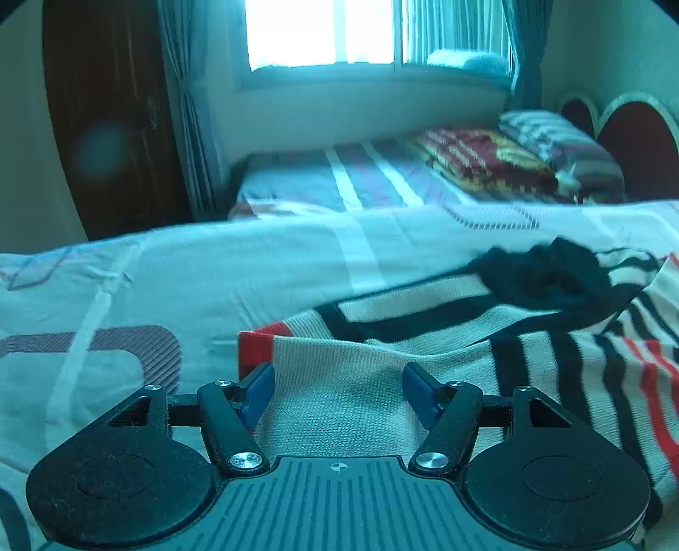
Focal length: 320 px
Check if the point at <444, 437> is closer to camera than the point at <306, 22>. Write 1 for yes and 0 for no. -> 1
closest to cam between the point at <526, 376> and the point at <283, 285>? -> the point at <526, 376>
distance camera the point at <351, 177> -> 47.3 in
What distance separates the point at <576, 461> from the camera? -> 2.0 in
